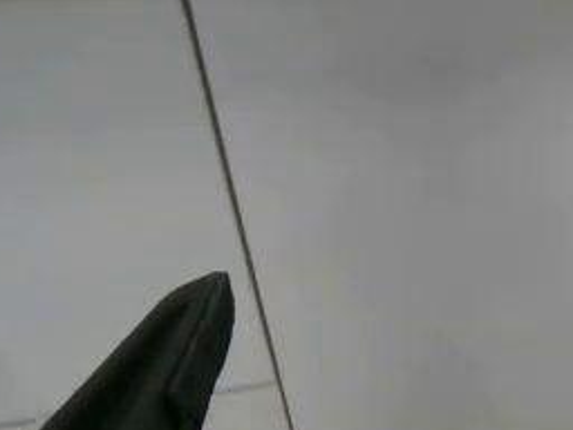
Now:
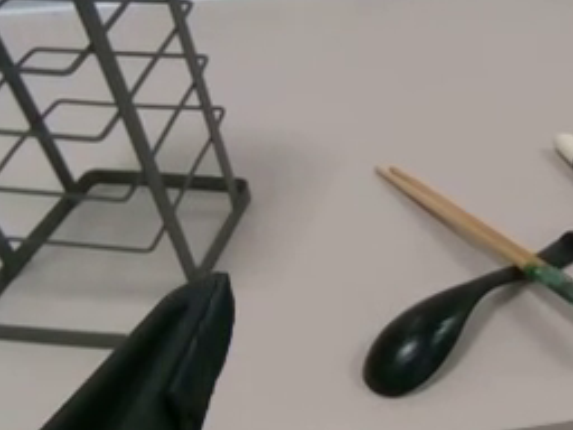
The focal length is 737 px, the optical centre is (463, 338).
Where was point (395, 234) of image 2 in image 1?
out of view
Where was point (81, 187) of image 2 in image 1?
out of view
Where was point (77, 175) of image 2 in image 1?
out of view
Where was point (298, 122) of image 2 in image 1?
out of view
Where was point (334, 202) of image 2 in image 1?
out of view
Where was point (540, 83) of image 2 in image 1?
out of view
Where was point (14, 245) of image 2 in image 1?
out of view
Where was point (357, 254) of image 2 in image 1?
out of view
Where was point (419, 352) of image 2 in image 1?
out of view
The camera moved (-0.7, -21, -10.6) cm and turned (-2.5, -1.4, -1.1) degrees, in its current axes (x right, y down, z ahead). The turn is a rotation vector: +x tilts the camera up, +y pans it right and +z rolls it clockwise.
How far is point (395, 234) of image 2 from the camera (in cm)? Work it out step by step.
In image 1: out of view, so can't triangulate
Depth ≈ 46.6 cm
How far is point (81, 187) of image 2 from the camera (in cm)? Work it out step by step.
In image 1: out of view, so can't triangulate
Depth ≈ 49.5 cm
